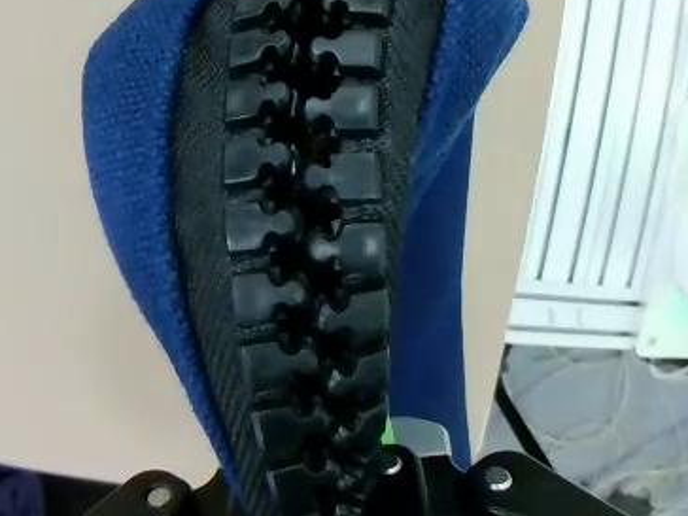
<question>which one is more distant pixel 671,482 or pixel 346,394</question>
<answer>pixel 671,482</answer>
<question>Figure out the depth difference between pixel 21,329 and the closer pixel 358,21
I need it in m.</question>
<answer>0.316 meters</answer>
<question>Determine whether pixel 148,273 or pixel 203,450 is closer to the camera.</question>
<answer>pixel 148,273</answer>
